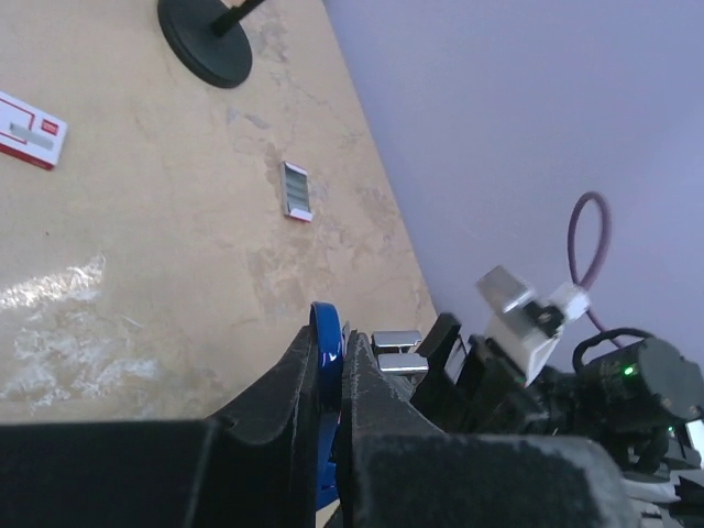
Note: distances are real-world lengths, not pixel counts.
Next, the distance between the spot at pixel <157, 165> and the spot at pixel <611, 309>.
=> ~67.5cm.
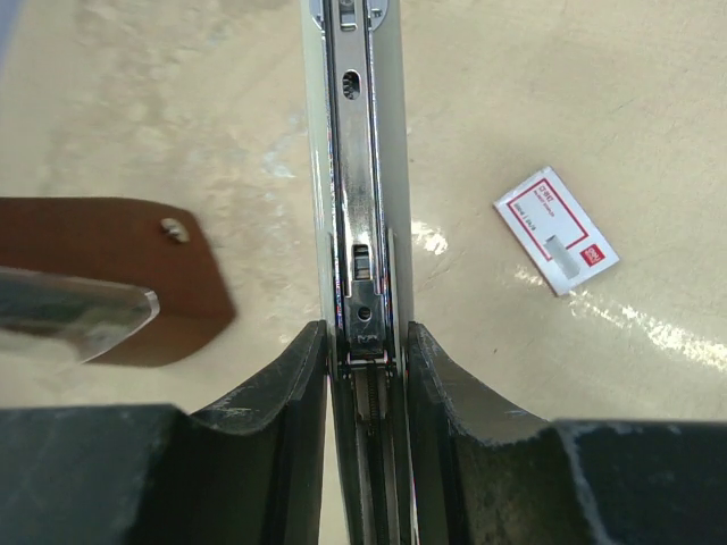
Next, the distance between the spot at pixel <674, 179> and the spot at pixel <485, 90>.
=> ~12.3cm.
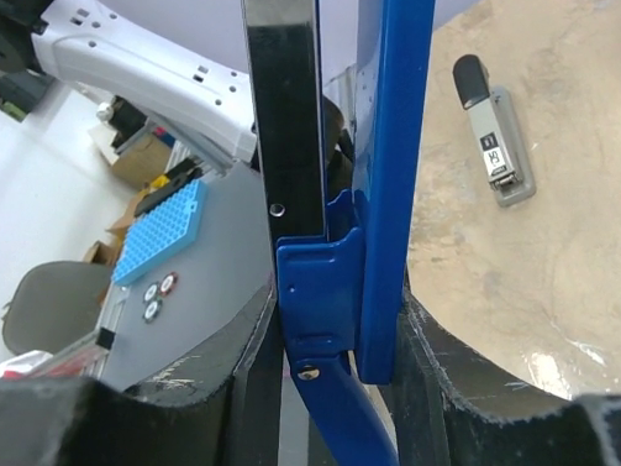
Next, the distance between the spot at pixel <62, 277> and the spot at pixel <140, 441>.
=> ~149.8cm.
